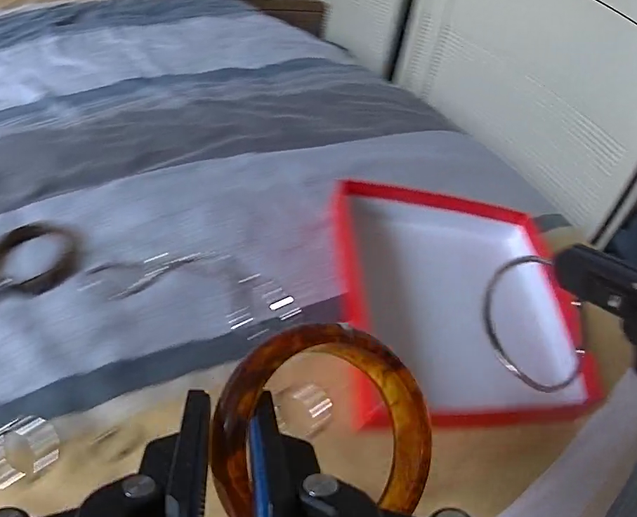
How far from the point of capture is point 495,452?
0.26 metres

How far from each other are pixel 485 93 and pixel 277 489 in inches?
53.66

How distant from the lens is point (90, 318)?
0.833ft

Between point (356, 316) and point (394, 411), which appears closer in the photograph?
point (394, 411)

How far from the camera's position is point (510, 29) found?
103.7 centimetres

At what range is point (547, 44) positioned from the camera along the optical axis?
960 mm

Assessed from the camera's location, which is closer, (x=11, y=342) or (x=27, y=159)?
(x=11, y=342)

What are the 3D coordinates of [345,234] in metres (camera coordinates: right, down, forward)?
(0.020, -0.018, 0.327)

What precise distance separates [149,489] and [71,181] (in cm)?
35.9

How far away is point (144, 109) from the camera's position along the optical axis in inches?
18.13

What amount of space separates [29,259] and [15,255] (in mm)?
14

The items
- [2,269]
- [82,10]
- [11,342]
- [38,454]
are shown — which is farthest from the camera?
[82,10]

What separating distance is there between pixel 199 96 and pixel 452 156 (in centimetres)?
33.2

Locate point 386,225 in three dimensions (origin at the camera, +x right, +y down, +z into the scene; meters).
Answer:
(0.062, -0.030, 0.388)

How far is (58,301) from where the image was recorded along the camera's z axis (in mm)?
256

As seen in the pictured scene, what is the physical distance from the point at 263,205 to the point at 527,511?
1.044 ft

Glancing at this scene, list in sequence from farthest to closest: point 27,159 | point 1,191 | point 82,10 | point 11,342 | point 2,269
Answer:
point 82,10 → point 27,159 → point 1,191 → point 2,269 → point 11,342

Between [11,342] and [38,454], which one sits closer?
[38,454]

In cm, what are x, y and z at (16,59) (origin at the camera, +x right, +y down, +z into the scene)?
(-49.7, -36.4, 55.4)

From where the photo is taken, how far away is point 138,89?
50.6 centimetres

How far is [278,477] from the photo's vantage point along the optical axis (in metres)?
0.08

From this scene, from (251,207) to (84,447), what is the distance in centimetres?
23.3

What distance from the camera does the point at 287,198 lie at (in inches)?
15.11
